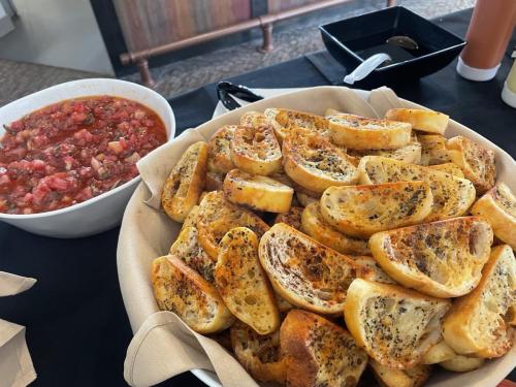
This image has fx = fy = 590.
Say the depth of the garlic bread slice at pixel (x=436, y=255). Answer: 40.9 cm
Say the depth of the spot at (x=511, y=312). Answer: 39.8 cm
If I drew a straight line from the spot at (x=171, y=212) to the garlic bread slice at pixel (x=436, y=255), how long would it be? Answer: 20.3 cm
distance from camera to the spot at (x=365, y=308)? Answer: 37.9 cm
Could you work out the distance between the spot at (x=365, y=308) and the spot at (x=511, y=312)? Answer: 10.3 cm
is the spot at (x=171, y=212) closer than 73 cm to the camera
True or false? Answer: true
